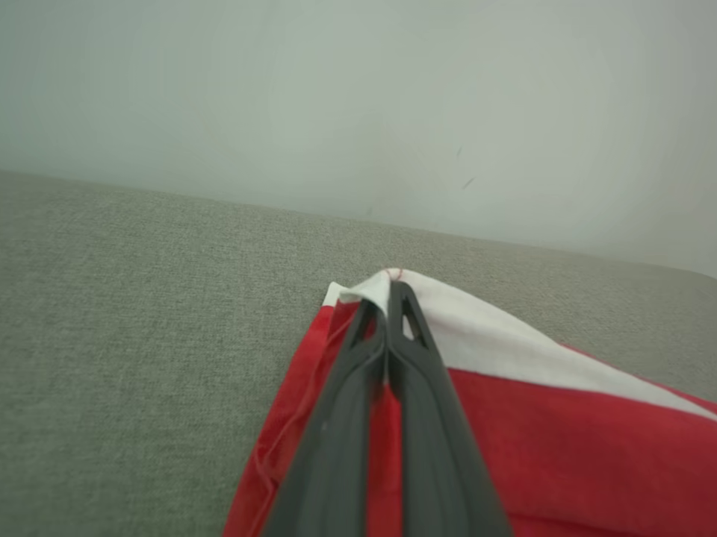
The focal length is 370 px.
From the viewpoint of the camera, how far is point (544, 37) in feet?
1.251

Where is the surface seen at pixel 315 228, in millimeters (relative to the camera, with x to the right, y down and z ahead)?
(-32, -28, 279)

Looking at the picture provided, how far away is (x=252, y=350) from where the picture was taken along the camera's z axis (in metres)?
0.166

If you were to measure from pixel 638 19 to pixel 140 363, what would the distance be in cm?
55.6

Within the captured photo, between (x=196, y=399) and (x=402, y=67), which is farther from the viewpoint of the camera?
(x=402, y=67)

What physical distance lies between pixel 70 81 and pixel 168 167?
101mm

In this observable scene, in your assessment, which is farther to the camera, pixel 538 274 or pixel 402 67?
pixel 402 67

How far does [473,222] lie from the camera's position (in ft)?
1.632

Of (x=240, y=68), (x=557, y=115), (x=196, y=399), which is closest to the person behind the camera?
(x=196, y=399)

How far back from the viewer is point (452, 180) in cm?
45.7

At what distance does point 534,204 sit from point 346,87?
0.300 meters

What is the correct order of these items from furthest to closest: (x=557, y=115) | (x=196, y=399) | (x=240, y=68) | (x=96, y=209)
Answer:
(x=557, y=115)
(x=240, y=68)
(x=96, y=209)
(x=196, y=399)

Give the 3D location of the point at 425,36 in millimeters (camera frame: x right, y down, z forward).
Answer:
(64, -225, 363)

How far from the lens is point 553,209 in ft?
1.681

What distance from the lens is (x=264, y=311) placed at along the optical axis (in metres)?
0.188

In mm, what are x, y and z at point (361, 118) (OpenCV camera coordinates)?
(3, -156, 394)

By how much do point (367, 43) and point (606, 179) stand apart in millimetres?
379

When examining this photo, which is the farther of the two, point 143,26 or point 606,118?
point 606,118

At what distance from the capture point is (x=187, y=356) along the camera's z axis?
154 millimetres

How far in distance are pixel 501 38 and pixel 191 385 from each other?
42.3 centimetres

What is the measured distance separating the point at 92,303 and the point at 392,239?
0.195m

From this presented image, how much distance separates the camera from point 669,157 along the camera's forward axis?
1.636ft

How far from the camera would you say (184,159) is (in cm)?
37.9
